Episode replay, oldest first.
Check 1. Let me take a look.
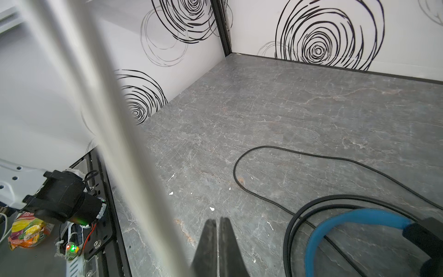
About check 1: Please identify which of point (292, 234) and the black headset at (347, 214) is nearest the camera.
the black headset at (347, 214)
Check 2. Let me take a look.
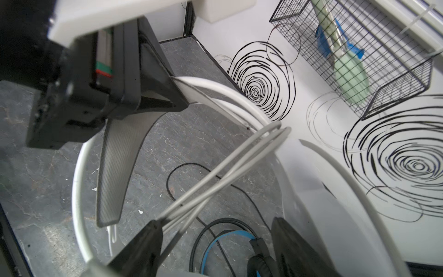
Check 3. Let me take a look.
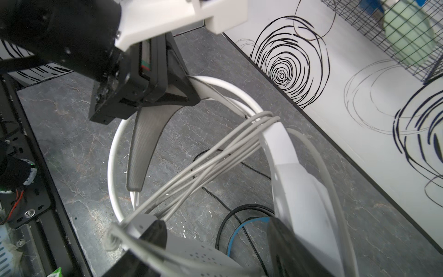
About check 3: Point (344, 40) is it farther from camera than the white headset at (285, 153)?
yes
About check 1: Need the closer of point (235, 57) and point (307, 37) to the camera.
point (307, 37)
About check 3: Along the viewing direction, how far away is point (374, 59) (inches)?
roughly 15.6 in
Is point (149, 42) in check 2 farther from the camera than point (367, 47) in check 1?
no
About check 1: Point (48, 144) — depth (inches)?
roughly 21.2 in
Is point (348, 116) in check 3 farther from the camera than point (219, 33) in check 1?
no
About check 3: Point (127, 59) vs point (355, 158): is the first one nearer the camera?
yes
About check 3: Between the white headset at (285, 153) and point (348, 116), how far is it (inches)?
roughly 21.1 in
